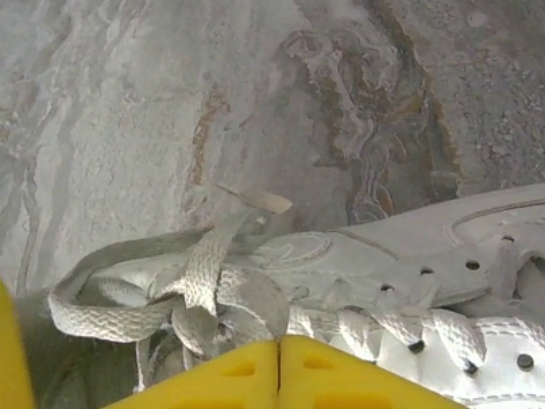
I want to know how far pixel x=198, y=135 is from the camera. No need to be exact. Reply in plain English.
That's 31 cm.
Please report the distance between the lens and pixel x=483, y=172. No need to be exact. Reply in plain English.
It's about 23 cm away.
Give me the depth of pixel x=23, y=389. No need to be exact. Reply in plain English.
Maybe 8 cm.
Which is closer to the camera if you compare pixel x=302, y=62 and pixel x=541, y=228? Reply in plain English.
pixel x=541, y=228
